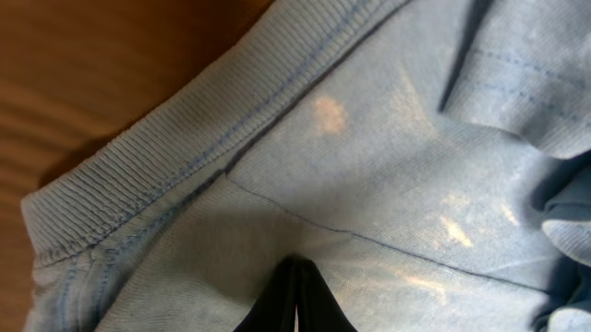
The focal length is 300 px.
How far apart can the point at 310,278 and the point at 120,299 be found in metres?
0.06

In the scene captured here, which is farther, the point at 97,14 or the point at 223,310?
the point at 223,310

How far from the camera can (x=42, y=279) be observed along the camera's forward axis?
0.08m

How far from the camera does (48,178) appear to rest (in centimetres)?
7.5

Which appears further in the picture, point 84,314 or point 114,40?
point 84,314

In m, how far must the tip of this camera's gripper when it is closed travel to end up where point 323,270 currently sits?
0.01

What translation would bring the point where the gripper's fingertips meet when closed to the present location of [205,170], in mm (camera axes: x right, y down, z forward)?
(-23, -33, -17)

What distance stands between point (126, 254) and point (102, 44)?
0.177ft

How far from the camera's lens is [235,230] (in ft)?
0.29

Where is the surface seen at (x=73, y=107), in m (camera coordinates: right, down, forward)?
(-0.052, -0.014, 0.069)

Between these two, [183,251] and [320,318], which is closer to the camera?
[320,318]

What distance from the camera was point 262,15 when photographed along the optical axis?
66mm

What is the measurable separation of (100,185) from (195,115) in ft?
0.10

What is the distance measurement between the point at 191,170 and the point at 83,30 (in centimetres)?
3.8

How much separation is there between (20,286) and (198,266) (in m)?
0.05

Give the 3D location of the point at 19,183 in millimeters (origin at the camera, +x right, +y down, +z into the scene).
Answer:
(-70, 4, 75)

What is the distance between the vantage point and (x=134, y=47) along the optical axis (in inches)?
2.59

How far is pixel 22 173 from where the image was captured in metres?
0.07

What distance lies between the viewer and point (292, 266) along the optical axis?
85mm

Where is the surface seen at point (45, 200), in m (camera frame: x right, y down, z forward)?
(-0.063, 0.008, 0.074)

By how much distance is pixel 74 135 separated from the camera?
0.07 meters

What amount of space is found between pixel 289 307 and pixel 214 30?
64mm

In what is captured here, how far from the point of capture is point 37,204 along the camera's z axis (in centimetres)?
7.4
